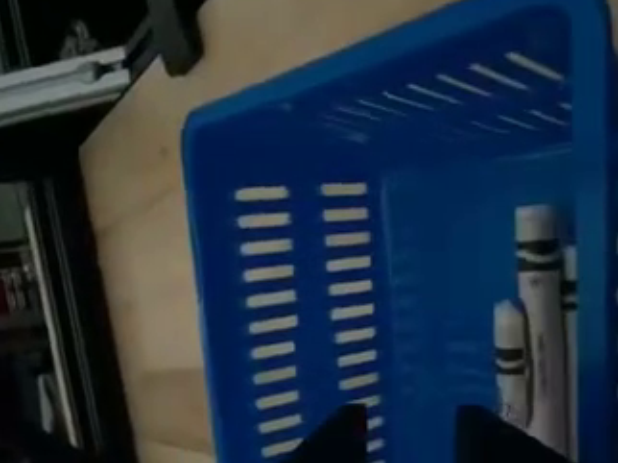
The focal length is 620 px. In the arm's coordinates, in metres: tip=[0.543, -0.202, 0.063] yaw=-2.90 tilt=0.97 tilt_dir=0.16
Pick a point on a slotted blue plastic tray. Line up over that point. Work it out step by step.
Slotted blue plastic tray: pixel (396, 264)
Going straight down, the gripper lands at: (578, 381)
Offset right in the image ≈ -0.067 m
Offset up in the image ≈ 0.015 m
Image right, in the arm's axes = (cos(yaw), sin(yaw)) = (cos(-2.90), sin(-2.90)) = (-0.971, -0.239)
Image up, in the arm's axes = (-sin(yaw), cos(yaw)) = (0.239, -0.971)
Move = offset right × image right + offset up × image up = -0.067 × (-0.971, -0.239) + 0.015 × (0.239, -0.971) = (0.069, 0.001) m
Goal = tip + move = (0.543, -0.202) + (0.069, 0.001) = (0.612, -0.201) m
Length of the move = √(0.069² + 0.001²) = 0.069 m
Lined up before the move (within 0.02 m)? 0.069 ≥ 0.02, so no
